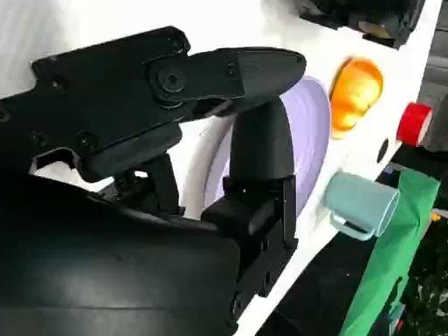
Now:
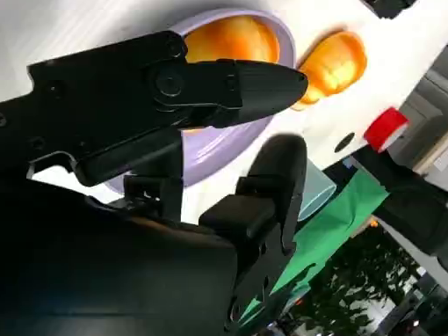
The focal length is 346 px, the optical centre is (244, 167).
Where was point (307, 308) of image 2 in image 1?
[406, 331]
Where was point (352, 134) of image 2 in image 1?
[386, 140]
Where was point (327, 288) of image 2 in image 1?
[417, 303]
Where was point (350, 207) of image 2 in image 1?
[411, 208]
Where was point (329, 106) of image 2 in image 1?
[364, 124]
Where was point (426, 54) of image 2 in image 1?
[422, 46]
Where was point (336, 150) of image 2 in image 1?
[378, 162]
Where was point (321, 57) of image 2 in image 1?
[345, 86]
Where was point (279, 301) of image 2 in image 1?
[380, 329]
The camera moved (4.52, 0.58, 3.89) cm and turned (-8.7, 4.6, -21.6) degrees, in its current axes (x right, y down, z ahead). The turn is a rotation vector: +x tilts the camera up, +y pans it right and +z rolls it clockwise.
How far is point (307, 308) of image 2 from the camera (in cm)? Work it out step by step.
Match in image 1: (406, 331)
Lens distortion: small
With the camera's turn undone = (406, 331) rotated by (8.7, -4.6, 21.6) degrees = (309, 306)
Parallax in x = 309 - 307 = 2 px, too small to triangulate
Depth ~ 456.1 cm
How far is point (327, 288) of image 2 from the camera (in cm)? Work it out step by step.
Match in image 1: (417, 303)
Lens distortion: small
With the camera's turn undone = (417, 303) rotated by (8.7, -4.6, 21.6) degrees = (329, 287)
Parallax in x = 329 - 327 = 2 px, too small to triangulate
Depth ~ 447.1 cm
